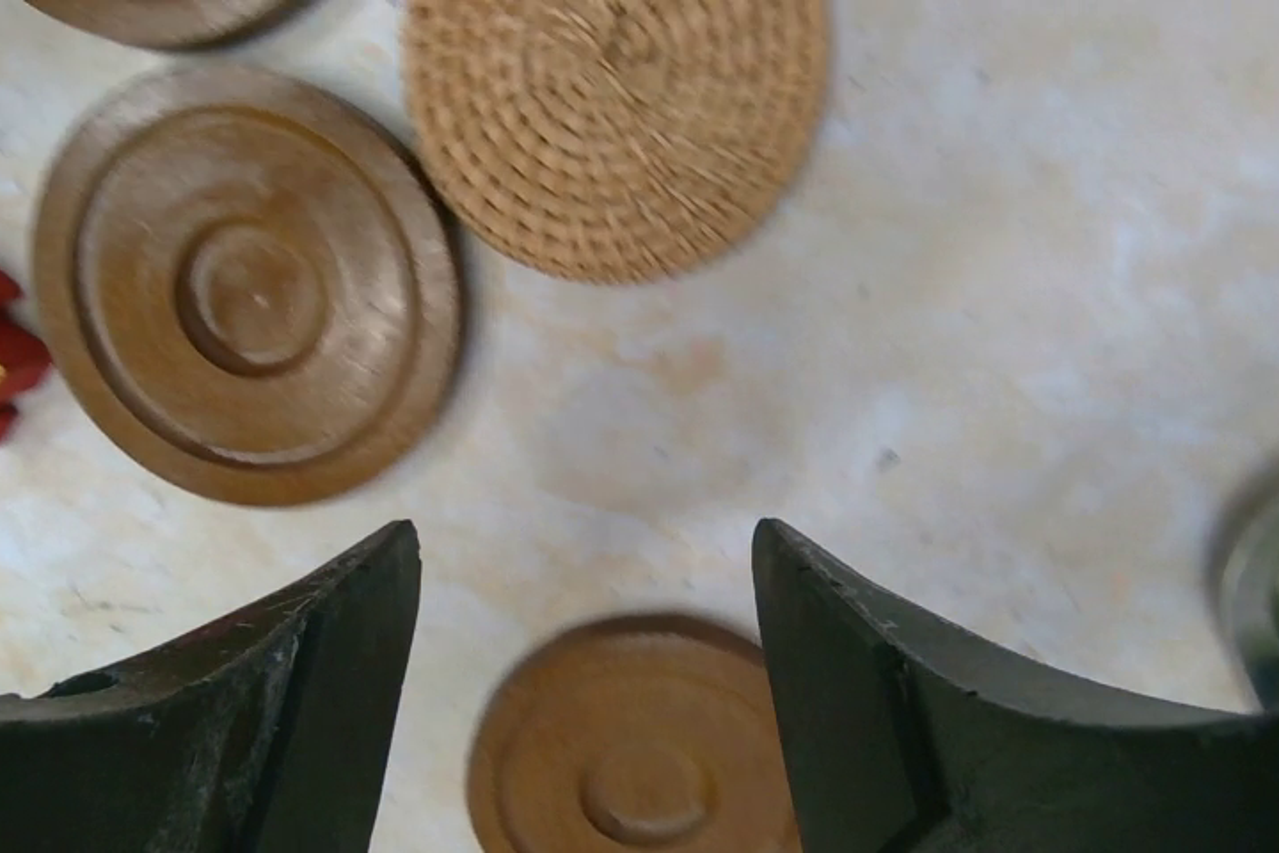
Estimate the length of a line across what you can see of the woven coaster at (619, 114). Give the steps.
True size ≈ 9.2 cm
Edge pixels: (418, 141), (810, 141)
Size in pixels = 810 − 418 = 392 px
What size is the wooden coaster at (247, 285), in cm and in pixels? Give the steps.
True size ≈ 10.9 cm
Edge pixels: (125, 90), (366, 479)
Size in pixels = √((366 − 125)² + (479 − 90)²) = 458 px
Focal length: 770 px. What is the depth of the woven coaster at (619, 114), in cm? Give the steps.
Distance from the camera = focal length × true size ÷ size in pixels = 770 × 9.2 ÷ 392 = 18.1 cm
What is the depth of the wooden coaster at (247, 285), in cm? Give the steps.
Distance from the camera = focal length × true size ÷ size in pixels = 770 × 10.9 ÷ 458 = 18.3 cm
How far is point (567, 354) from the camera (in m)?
0.20
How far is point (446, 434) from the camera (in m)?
0.21
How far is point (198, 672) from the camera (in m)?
0.08
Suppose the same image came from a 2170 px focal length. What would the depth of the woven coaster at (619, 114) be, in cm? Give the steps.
Distance from the camera = focal length × true size ÷ size in pixels = 2170 × 9.2 ÷ 392 = 50.9 cm
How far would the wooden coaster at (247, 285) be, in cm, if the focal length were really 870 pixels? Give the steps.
Distance from the camera = focal length × true size ÷ size in pixels = 870 × 10.9 ÷ 458 = 20.7 cm
